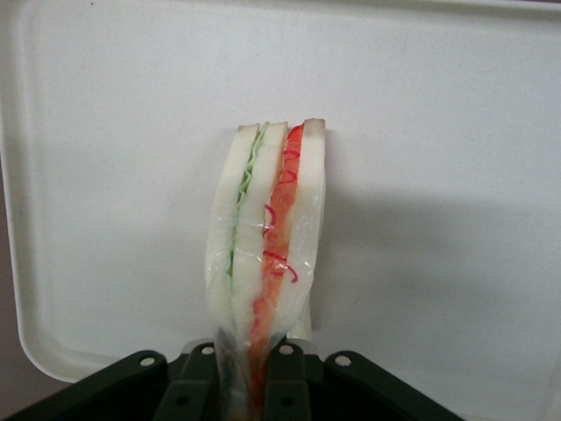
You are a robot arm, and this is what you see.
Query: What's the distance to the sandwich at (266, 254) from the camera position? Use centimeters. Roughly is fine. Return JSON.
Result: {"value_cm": 14}
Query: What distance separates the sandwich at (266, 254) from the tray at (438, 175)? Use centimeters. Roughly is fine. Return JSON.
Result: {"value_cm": 12}
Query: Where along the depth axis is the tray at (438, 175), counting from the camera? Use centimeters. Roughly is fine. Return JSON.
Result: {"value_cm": 20}
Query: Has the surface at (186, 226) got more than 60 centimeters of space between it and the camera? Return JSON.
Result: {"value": false}
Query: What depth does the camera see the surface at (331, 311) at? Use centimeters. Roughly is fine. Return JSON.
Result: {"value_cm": 22}
